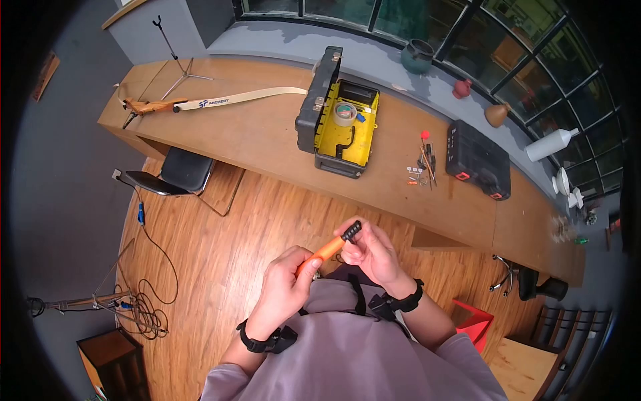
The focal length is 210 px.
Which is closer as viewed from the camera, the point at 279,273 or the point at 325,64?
the point at 279,273

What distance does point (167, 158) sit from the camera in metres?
1.05

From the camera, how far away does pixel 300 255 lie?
32.1cm

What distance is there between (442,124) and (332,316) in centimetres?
94.8

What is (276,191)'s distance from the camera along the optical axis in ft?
4.99

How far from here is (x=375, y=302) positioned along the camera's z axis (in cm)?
34.5

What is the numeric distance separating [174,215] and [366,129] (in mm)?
1599

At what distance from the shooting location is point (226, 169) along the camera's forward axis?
149.4cm

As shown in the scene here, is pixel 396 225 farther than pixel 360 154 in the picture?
Yes

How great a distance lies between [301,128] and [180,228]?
149.1 cm

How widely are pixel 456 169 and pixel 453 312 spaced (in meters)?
1.69

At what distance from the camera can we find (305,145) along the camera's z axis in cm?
57.0

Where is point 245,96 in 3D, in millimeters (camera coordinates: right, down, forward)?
(-325, -457, 725)

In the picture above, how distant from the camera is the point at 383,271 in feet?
0.97

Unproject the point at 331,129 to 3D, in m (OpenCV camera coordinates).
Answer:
(0.033, -0.301, 0.776)

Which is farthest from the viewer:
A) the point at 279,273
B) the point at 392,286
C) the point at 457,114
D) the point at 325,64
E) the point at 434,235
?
the point at 434,235

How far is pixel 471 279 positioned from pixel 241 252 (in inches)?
86.63

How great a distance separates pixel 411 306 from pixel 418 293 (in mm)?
30

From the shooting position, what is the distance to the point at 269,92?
0.75m

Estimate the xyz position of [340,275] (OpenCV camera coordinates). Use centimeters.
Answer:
(5.7, 22.4, 63.4)

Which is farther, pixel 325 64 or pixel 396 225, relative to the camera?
pixel 396 225

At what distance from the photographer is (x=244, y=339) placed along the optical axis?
0.906 feet

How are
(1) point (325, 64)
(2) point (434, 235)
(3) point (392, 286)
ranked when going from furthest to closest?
(2) point (434, 235)
(1) point (325, 64)
(3) point (392, 286)
